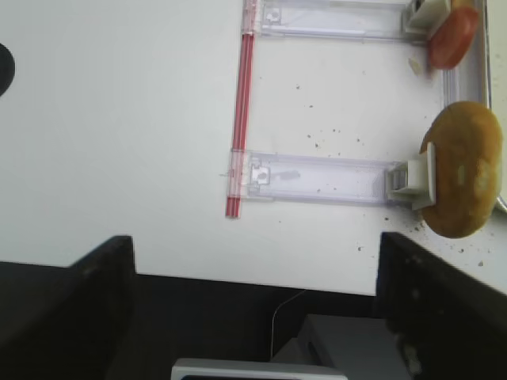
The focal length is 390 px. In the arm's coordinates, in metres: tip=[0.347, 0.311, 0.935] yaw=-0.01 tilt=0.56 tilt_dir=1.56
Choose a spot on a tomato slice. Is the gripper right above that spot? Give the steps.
Tomato slice: pixel (449, 43)
Spot straight below the gripper: (253, 252)
Error right in the image ≈ 0.139 m
Error up in the image ≈ 0.144 m
Image right, in the arm's axes = (cos(yaw), sin(yaw)) = (cos(-0.01), sin(-0.01)) = (1.000, -0.010)
Image up, in the arm's axes = (-sin(yaw), cos(yaw)) = (0.010, 1.000)
Move = error right × image right + error up × image up = 0.139 × (1.000, -0.010) + 0.144 × (0.010, 1.000) = (0.140, 0.143) m
Target = tip + move = (0.347, 0.311) + (0.140, 0.143) = (0.487, 0.454) m
Distance to move = √(0.140² + 0.143²) = 0.200 m
Lined up (within 0.02 m)? 0.200 ≥ 0.02, so no
